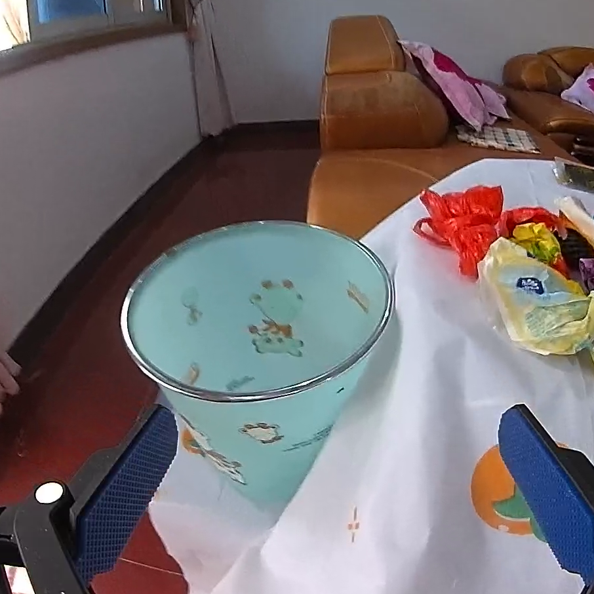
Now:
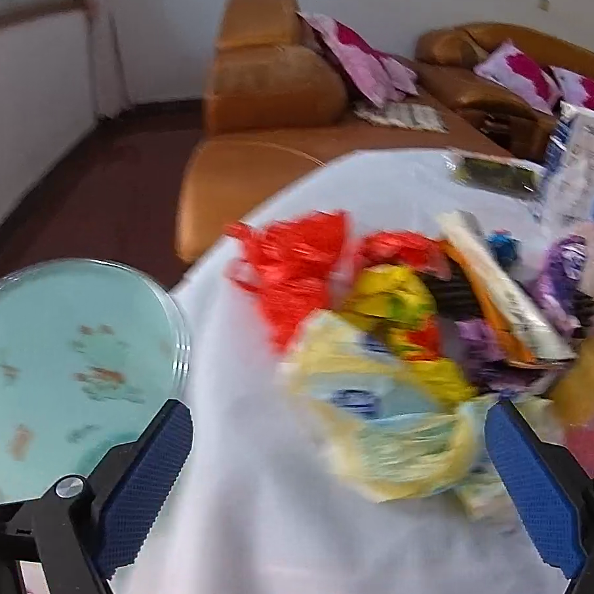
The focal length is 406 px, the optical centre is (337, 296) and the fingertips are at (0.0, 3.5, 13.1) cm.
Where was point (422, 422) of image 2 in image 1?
[570, 298]
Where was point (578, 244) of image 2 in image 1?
out of view
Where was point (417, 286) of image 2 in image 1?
[550, 236]
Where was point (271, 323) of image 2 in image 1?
[460, 251]
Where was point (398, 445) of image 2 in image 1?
[555, 314]
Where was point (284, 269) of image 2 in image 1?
[463, 220]
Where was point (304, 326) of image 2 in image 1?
[490, 245]
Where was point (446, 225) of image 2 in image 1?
[562, 205]
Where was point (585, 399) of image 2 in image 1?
out of view
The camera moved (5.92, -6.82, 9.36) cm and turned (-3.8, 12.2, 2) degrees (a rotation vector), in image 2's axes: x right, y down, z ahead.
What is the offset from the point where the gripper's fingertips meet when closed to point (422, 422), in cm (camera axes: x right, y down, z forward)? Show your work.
In image 1: (570, 298)
Lens distortion: large, but it mostly cancels out here
Corrected for the turn = (570, 298) rotated by (3.8, -12.2, -2) degrees = (466, 266)
Disparity in y = 266 - 422 = -156 px
Pixels from centre = 266 - 296 = -30 px
Depth = (focal length · move down - pixels from centre · move ahead) / disparity = (406 · (-6.82) - (-30) · 9.36) / (-156) = (-2768.92 - (-280.8)) / (-156) = -2488.12 / (-156) = 15.9 cm
Right of the camera ≈ 3.5 cm
Down from the camera ≈ 5.2 cm
From the fingertips = (right, down, depth) - fingertips = (3.5, 5.2, 15.9) - (0.0, 3.5, 13.1) = (3.5, 1.7, 2.8) cm
Between the fingers? no
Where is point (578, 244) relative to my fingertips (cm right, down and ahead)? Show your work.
In image 1: out of view, so can't triangulate
Estimated depth ≈ 23.8 cm
Right of the camera ≈ 16.3 cm
Down from the camera ≈ -3.5 cm
From the fingertips = (right, down, depth) - fingertips = (16.3, -3.5, 23.8) - (0.0, 3.5, 13.1) = (16.3, -7.0, 10.7) cm
Between the fingers? no
